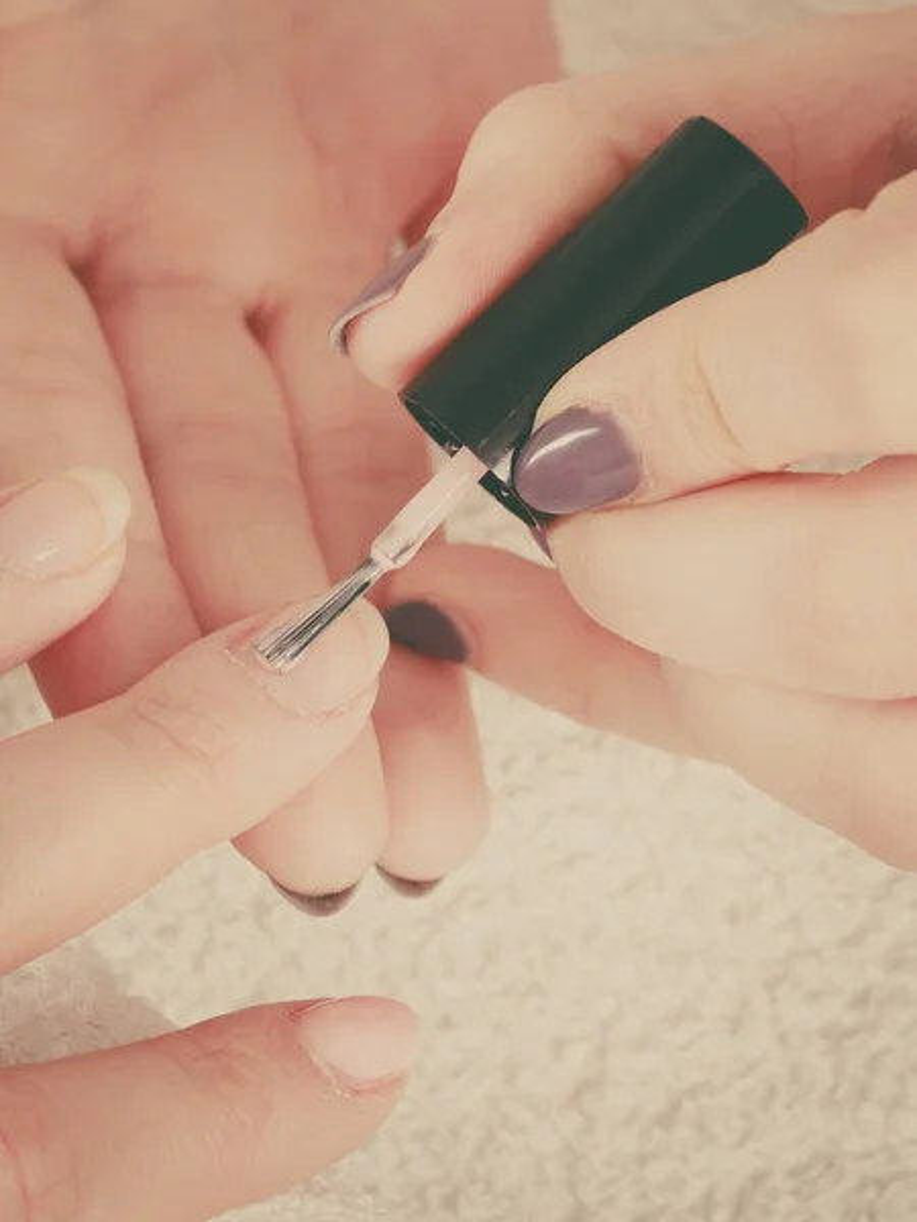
the brush bristles vs the nail polish brush near 569,322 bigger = nail polish brush
camera range to the nail polish brush near 569,322 (inches) = 7.6
the brush bristles distance from viewpoint (inches) = 7.7
